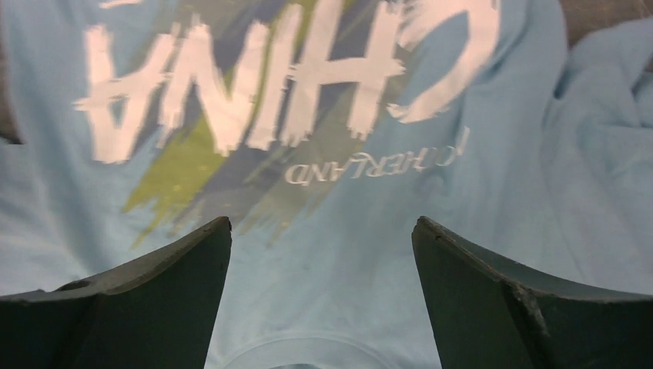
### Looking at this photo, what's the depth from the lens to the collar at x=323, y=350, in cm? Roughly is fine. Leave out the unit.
25

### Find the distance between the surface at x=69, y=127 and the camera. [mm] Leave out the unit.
280

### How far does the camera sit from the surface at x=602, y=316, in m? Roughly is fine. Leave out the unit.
0.05

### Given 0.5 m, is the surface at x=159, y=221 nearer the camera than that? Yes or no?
yes

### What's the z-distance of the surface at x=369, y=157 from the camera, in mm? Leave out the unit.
242

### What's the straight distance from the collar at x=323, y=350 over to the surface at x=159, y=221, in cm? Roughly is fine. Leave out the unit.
16

